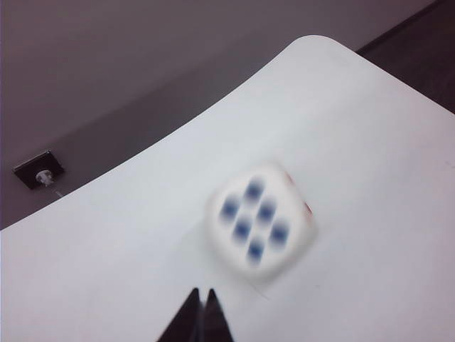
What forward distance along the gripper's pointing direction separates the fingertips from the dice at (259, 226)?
8.8 inches
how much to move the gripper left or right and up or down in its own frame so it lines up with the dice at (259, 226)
right: 1.4 inches; down: 5.9 inches
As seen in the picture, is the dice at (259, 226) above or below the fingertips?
above
